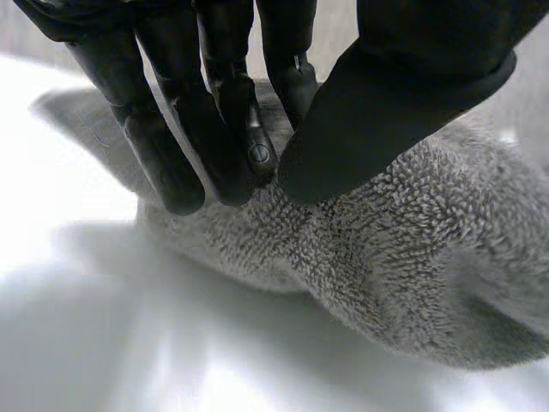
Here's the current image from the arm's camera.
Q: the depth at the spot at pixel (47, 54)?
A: 62.8 cm
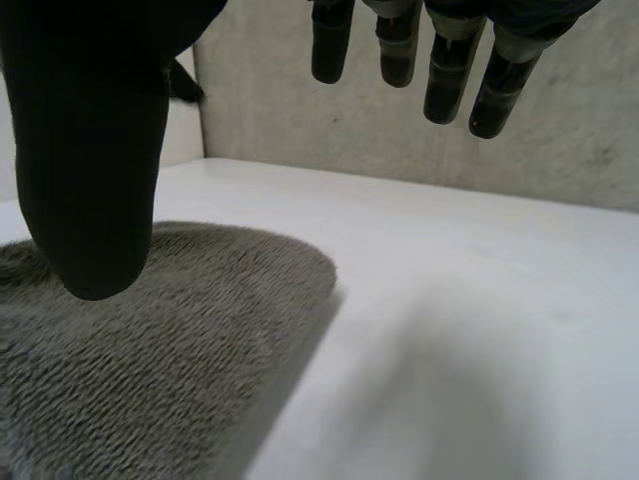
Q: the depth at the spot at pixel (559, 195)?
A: 56.7 cm
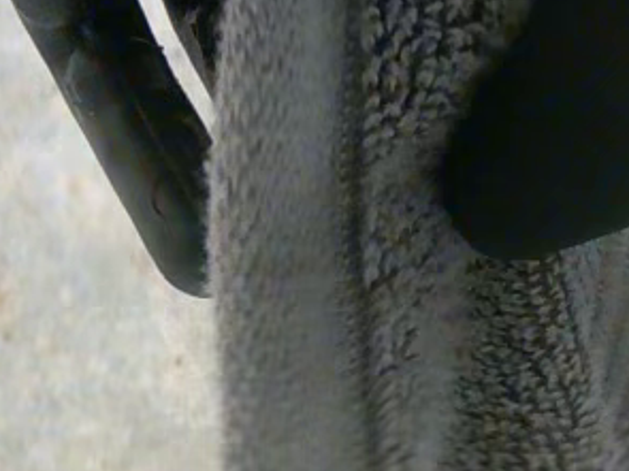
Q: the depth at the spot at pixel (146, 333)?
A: 66.8 cm
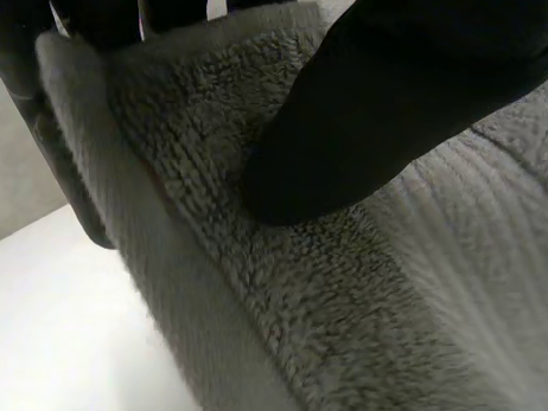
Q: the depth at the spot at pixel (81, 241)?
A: 50.9 cm
